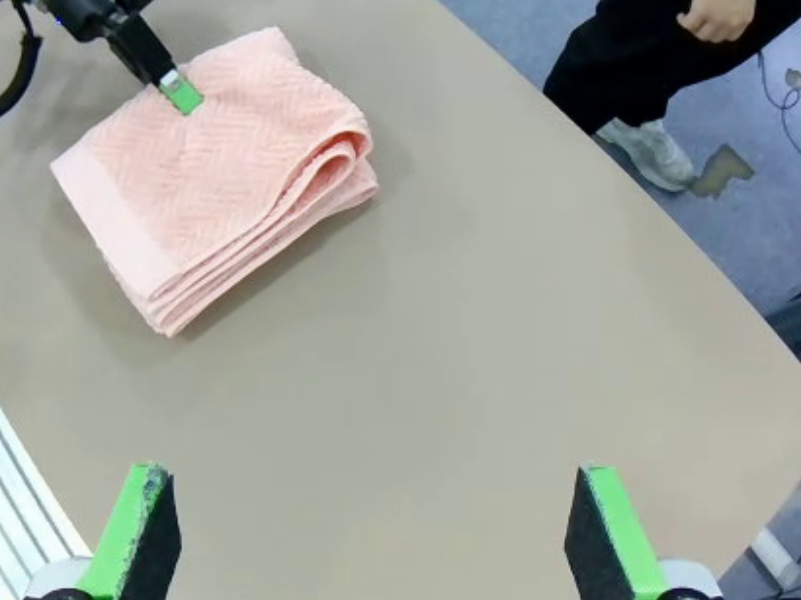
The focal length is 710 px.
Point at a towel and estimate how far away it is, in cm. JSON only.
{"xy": [186, 202], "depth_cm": 58.9}
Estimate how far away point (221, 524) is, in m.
0.555
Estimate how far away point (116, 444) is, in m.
0.581
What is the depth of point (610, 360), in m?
0.585
